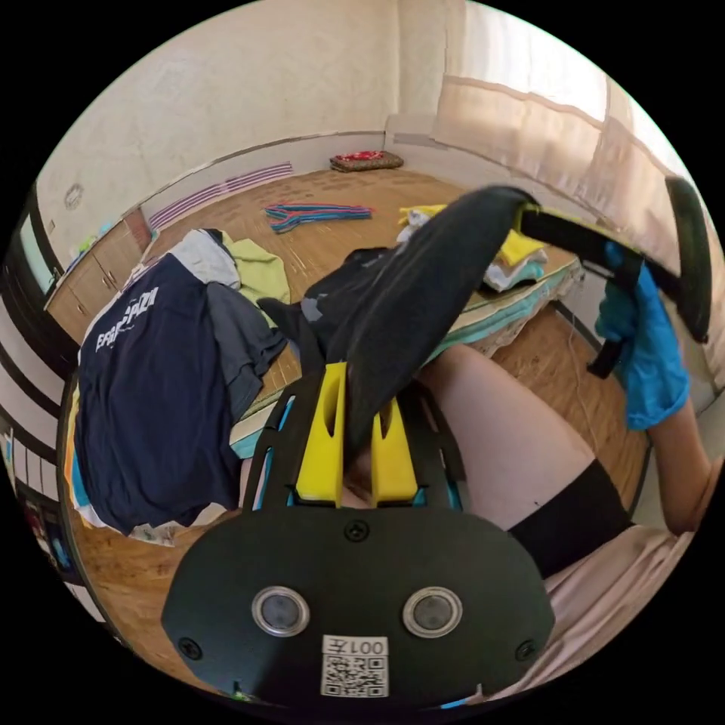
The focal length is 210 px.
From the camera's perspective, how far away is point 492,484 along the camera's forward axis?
0.635 ft

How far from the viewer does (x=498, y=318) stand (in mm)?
394

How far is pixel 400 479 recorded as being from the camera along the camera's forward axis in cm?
6.6

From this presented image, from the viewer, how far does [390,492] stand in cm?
6.2

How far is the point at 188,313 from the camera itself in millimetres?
310

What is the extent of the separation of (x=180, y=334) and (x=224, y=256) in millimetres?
231

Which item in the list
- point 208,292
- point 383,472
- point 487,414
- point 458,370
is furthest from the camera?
point 208,292

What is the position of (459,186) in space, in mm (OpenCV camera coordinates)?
(631, -1218, 1033)

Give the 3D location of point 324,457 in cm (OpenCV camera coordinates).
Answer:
(-1.5, 3.2, 7.1)

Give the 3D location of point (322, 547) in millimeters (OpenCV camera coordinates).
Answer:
(-11, 46, 42)

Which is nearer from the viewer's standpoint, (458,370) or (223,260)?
(458,370)

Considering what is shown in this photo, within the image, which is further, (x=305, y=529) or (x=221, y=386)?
(x=221, y=386)

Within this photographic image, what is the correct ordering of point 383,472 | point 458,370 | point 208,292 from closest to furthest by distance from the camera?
point 383,472 → point 458,370 → point 208,292

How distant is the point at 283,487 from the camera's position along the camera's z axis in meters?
0.061

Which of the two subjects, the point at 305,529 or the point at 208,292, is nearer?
the point at 305,529

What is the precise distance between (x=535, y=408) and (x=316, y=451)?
0.269 metres

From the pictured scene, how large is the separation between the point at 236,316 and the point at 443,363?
0.365 metres

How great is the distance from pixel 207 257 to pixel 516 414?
66.8 centimetres

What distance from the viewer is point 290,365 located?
303mm

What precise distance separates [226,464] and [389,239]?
0.629 m

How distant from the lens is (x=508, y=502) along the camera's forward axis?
17.2 cm

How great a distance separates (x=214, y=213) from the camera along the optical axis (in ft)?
3.000

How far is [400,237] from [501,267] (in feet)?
0.845
